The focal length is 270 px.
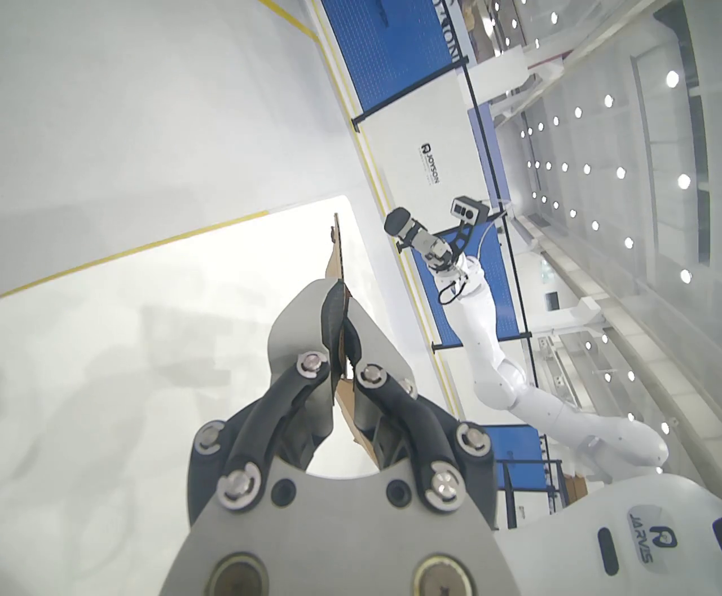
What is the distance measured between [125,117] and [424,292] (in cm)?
315.3

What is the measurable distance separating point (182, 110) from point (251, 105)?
0.510 meters

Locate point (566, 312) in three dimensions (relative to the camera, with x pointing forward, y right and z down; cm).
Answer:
(511.6, 432.0, 20.2)

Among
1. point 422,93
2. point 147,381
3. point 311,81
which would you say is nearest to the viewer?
point 147,381

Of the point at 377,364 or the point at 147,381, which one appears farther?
the point at 147,381

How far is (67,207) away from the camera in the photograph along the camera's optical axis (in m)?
0.670

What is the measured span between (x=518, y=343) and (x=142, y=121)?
3.881 metres

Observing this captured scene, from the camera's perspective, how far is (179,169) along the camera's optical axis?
99.2 cm

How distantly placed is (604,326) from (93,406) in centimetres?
687.3

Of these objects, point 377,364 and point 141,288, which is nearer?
point 377,364

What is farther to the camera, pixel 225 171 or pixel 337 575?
pixel 225 171

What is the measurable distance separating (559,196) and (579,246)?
134.8 cm

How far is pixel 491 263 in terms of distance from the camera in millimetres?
2922

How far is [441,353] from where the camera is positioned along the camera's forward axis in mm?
3665

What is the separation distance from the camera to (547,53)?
3.879m

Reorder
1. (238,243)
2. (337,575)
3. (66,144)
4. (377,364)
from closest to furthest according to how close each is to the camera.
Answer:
(337,575), (377,364), (238,243), (66,144)

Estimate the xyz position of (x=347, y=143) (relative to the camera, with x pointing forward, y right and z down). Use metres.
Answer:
(2.527, 0.020, -1.504)

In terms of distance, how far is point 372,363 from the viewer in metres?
0.094

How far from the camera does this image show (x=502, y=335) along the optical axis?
10.488ft

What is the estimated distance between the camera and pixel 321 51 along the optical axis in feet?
8.256

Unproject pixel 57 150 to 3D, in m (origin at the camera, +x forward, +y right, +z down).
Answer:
(0.665, -0.784, -0.415)

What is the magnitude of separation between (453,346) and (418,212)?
1804 mm

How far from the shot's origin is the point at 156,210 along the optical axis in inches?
34.89
